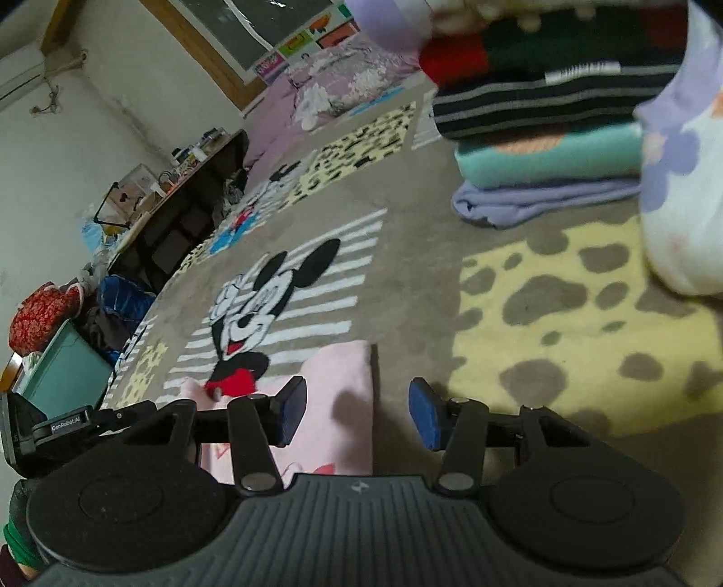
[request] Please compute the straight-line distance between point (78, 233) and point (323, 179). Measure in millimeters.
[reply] roughly 1589mm
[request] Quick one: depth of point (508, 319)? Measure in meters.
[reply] roughly 0.163m
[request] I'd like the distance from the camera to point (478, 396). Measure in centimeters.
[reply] roughly 14.7cm
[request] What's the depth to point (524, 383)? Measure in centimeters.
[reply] roughly 13.6cm
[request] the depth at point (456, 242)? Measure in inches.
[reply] roughly 8.9in
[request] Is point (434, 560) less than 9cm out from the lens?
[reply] yes
